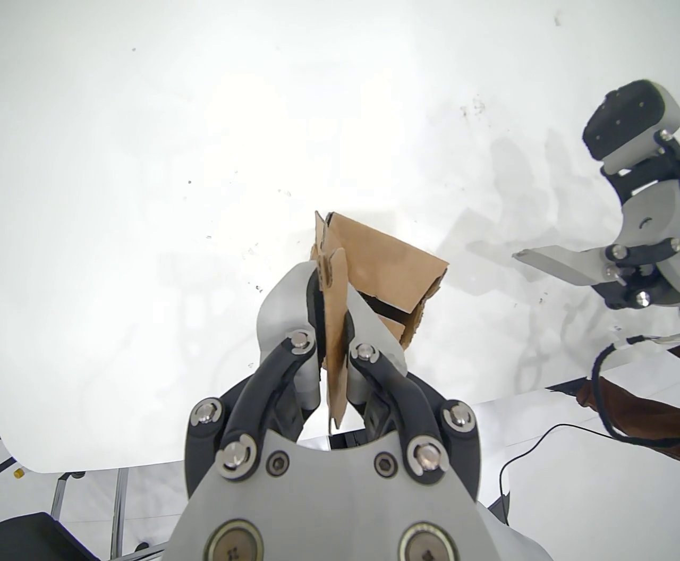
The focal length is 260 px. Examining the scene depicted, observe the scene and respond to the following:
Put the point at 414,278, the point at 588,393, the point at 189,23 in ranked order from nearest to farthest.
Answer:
1. the point at 414,278
2. the point at 189,23
3. the point at 588,393

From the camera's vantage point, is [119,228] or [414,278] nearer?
[414,278]

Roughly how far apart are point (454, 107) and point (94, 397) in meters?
0.46

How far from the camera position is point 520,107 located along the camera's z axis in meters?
0.23

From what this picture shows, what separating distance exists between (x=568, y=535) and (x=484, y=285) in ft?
6.00

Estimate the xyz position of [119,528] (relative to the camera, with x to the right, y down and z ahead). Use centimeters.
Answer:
(-60.6, 69.3, 64.4)

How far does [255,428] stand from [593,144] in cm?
28.1

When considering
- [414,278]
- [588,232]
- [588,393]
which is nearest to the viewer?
[414,278]

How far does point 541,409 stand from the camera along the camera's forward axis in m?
0.95

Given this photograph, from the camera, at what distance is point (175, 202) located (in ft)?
0.76

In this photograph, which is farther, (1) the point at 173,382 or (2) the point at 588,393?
(2) the point at 588,393

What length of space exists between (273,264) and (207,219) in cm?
7.4

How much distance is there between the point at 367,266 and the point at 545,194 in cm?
21.6

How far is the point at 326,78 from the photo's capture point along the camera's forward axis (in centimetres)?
22.1

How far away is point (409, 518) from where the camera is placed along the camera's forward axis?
0.157 feet

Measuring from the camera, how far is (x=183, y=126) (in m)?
0.22

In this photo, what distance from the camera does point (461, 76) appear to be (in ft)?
0.73

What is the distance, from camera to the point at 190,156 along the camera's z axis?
227 millimetres

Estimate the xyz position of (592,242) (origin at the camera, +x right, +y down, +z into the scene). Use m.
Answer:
(0.263, -0.044, 0.238)

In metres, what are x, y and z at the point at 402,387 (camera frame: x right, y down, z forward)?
(0.022, 0.031, 0.077)

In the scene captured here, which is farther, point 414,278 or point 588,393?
point 588,393

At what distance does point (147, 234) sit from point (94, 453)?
25.1cm

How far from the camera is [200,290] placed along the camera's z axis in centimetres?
23.9
